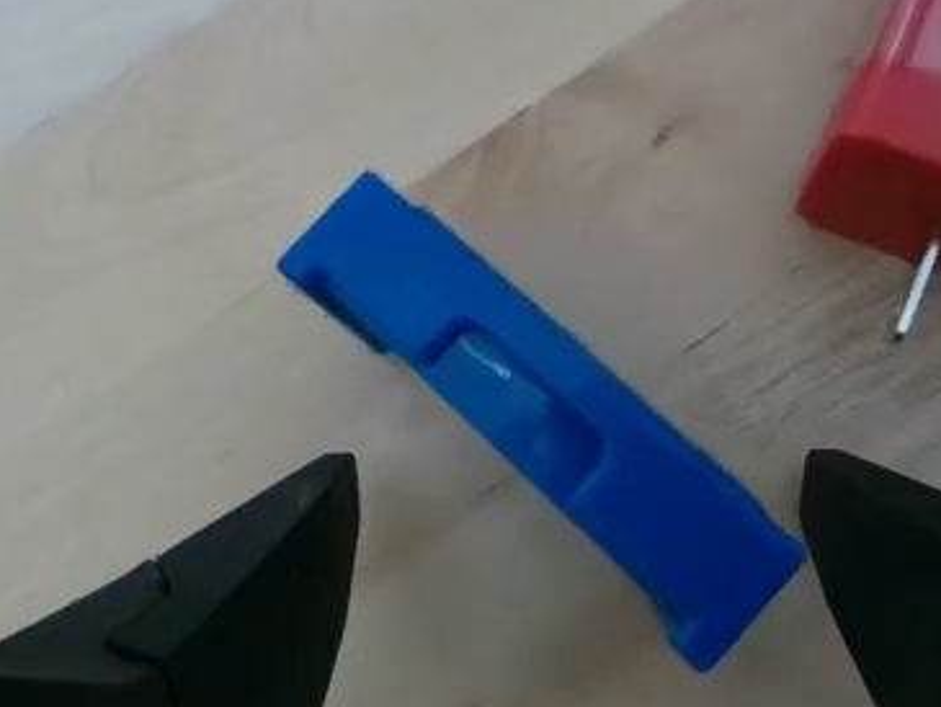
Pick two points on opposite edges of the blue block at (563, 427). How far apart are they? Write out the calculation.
Physical span: about 6.3 cm
Edges: (331, 206), (758, 614)
Span in the image = sqrt((758 - 331)^2 + (614 - 206)^2) = 591 px
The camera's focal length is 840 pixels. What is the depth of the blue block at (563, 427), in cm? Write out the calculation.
Depth = focal length * physical span / span in the image = 840 * 6.3 / 591 = 9.0 cm
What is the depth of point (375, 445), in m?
0.119
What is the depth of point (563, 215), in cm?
12.2
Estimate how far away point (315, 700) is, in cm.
8.9
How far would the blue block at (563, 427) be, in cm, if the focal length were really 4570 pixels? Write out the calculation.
Depth = focal length * physical span / span in the image = 4570 * 6.3 / 591 = 48.7 cm
